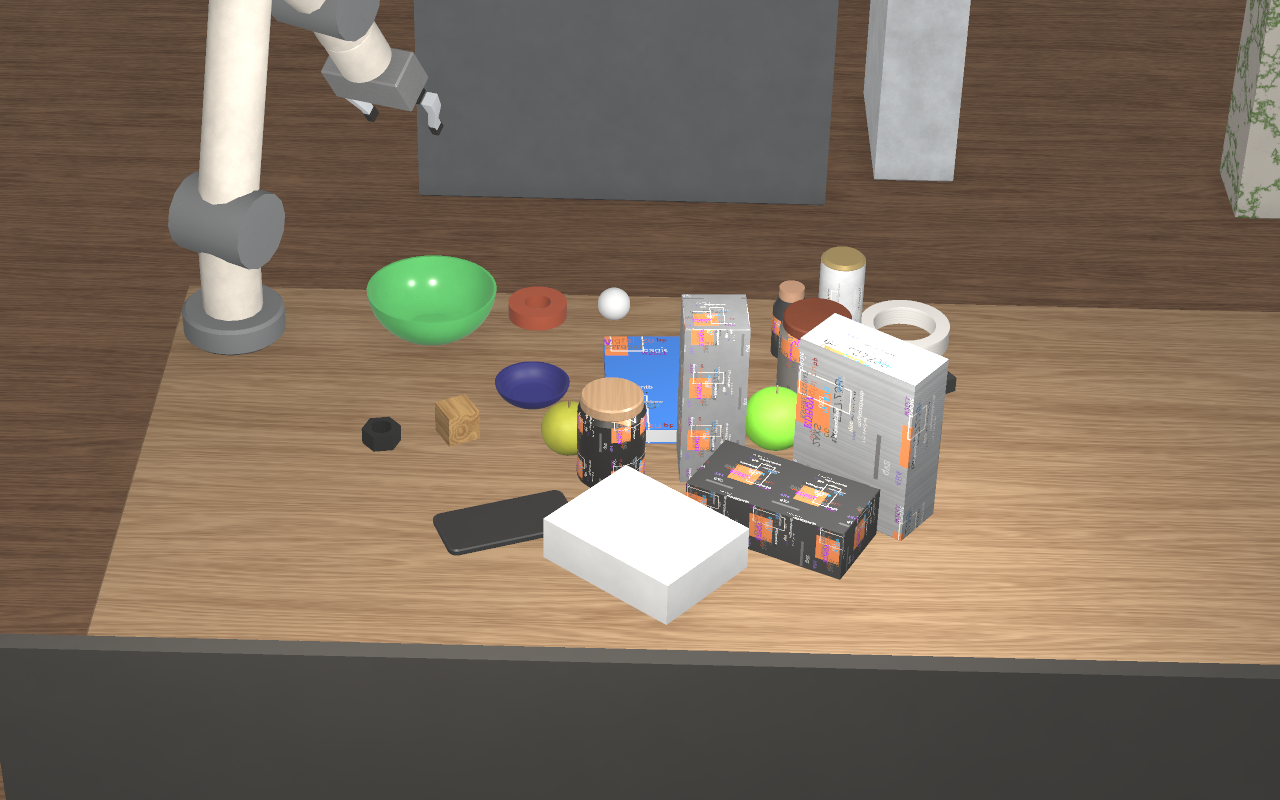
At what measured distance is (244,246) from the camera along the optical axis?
3.126m

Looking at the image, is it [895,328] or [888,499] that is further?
[895,328]

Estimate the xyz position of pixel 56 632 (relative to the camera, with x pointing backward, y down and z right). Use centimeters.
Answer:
(-407.7, 35.3, -88.5)

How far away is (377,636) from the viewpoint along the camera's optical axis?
2772 millimetres

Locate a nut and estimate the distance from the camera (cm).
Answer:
(381, 434), 304.0 cm

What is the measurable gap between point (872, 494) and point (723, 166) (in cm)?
233.7

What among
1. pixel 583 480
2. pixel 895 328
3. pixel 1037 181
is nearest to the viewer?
pixel 583 480

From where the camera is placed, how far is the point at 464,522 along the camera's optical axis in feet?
9.595

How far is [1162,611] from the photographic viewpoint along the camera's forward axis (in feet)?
9.296

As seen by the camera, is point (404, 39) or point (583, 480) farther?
point (404, 39)

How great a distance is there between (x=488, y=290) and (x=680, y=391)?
38.2cm

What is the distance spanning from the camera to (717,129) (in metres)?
5.118

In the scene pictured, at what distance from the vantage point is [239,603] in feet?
9.227

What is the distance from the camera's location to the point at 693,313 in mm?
2923

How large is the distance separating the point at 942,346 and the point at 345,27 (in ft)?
2.652

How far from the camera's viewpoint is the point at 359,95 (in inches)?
132.94

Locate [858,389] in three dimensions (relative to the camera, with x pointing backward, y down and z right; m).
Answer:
(-2.865, -0.011, 0.233)

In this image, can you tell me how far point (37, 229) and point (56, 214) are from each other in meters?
0.063
